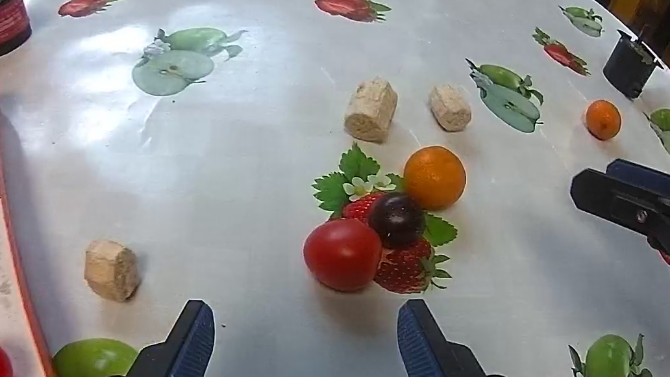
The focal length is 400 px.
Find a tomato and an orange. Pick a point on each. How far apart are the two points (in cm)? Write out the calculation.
Tomato: pixel (344, 249), depth ≈ 16.8 cm
Orange: pixel (434, 175), depth ≈ 20.1 cm
Difference across the image ≈ 6.1 cm
Depth difference = 20.1 − 16.8 = 3.3 cm
Straight-line distance = √(difference across the image² + depth difference²) = √(6.1² + 3.3²) = 6.9 cm
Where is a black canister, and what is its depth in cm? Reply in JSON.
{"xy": [629, 67], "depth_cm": 33.7}
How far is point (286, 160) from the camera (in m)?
0.229
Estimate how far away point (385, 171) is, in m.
0.232
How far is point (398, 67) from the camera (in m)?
0.300
